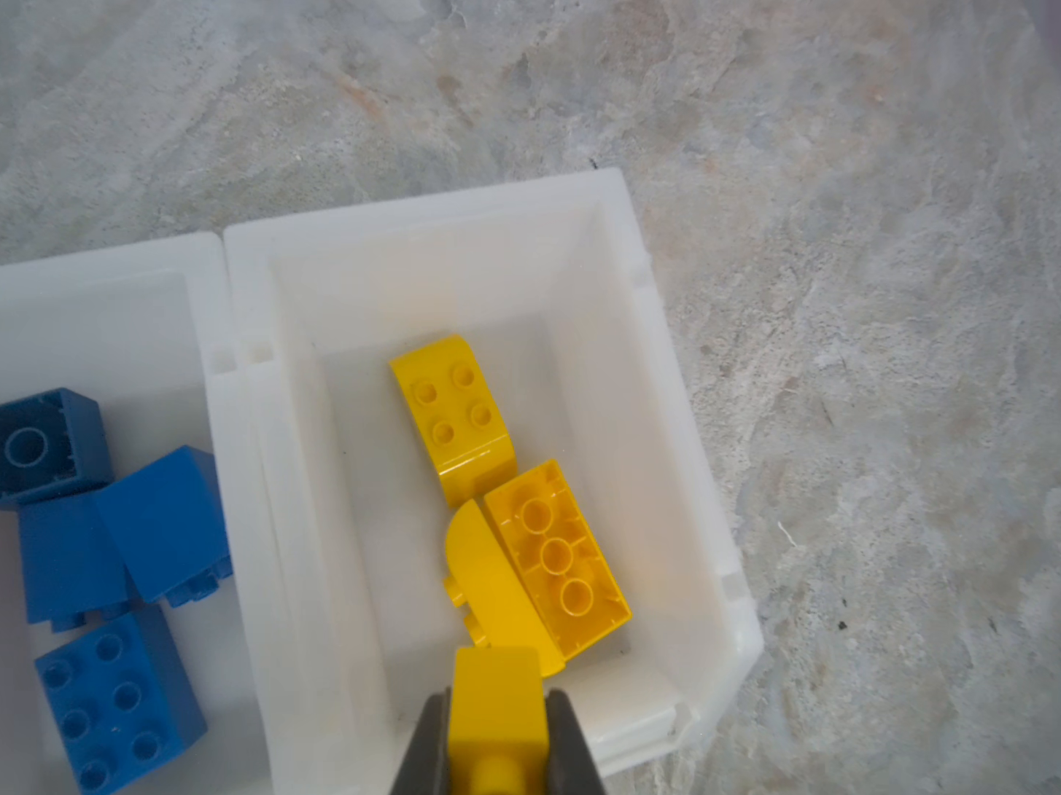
If the yellow lego near column 448, row 396 were moved to exactly where the yellow brick near column 496, row 739 is, would it look smaller in the photo?
A) yes
B) no
B) no
If the two were slid sideways, each keeping its distance from the camera, until they overlapped in the picture, which of the yellow brick near column 496, row 739 or the yellow lego near column 448, row 396 would be partly hidden?
A) the yellow lego
B) the yellow brick
A) the yellow lego
